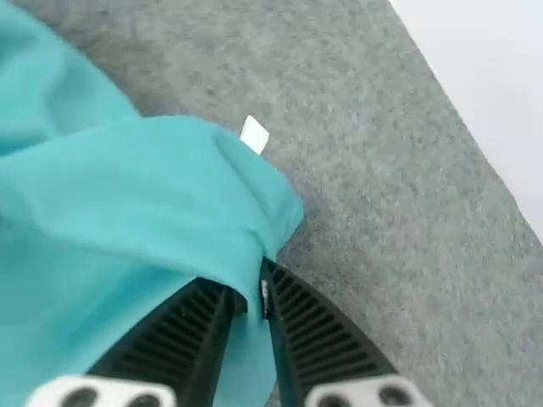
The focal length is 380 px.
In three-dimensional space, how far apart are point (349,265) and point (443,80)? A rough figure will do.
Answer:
20 centimetres
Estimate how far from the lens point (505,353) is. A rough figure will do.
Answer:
35 centimetres
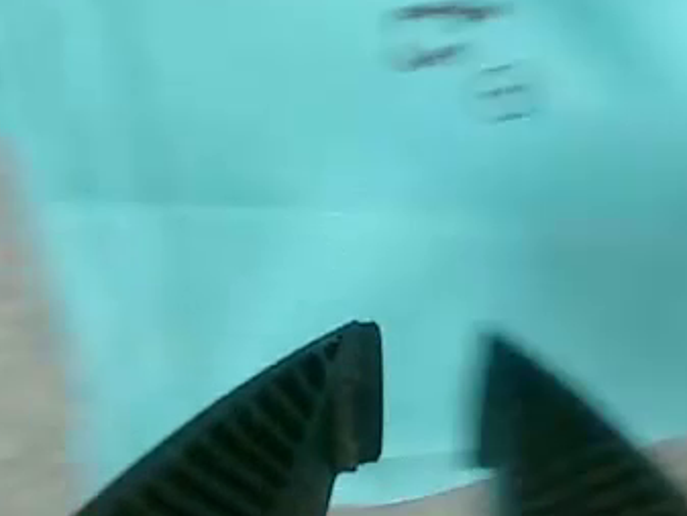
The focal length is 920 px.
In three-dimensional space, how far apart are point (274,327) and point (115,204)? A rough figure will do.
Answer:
4 centimetres
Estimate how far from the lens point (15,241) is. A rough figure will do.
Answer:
19 centimetres
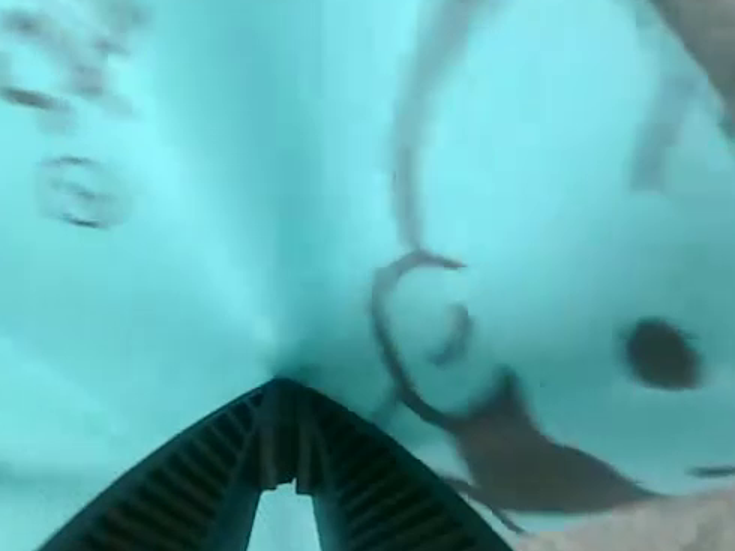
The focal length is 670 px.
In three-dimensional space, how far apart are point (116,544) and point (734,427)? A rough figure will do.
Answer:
11 centimetres
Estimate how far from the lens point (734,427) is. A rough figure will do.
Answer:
13 centimetres
